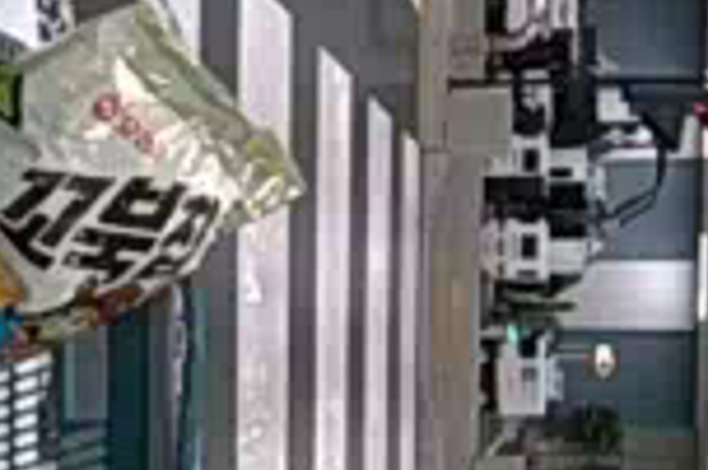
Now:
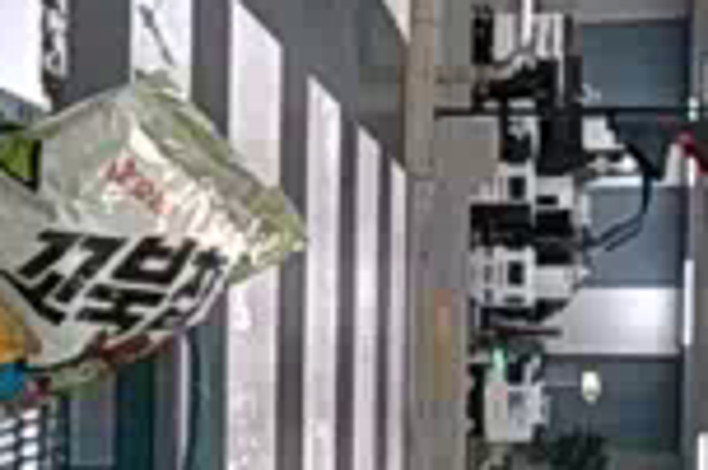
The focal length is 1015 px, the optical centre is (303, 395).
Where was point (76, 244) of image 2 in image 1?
[61, 184]
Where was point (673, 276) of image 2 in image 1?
[688, 250]
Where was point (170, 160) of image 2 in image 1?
[156, 97]
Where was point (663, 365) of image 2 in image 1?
[679, 340]
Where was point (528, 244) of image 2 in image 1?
[542, 217]
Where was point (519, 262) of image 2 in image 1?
[532, 235]
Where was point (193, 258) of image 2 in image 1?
[183, 202]
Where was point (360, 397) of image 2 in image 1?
[372, 371]
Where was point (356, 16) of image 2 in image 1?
out of view
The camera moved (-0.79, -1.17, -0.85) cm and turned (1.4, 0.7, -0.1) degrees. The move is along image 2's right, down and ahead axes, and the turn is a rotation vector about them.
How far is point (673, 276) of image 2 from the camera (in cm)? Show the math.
In image 1: (688, 250)
Lens distortion: small
Without the rotation = (688, 250) rotated by (-1.4, -0.7, 0.1) degrees = (673, 276)
Disparity in x = 673 - 673 = 0 px, too small to triangulate
Depth by eye ≈ 1320.2 cm
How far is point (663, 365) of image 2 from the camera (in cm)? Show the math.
In image 1: (679, 340)
Lens distortion: small
Without the rotation = (679, 340) rotated by (-1.4, -0.7, 0.1) degrees = (665, 366)
Disparity in x = 665 - 663 = 2 px, too small to triangulate
Depth by eye ≈ 1318.0 cm
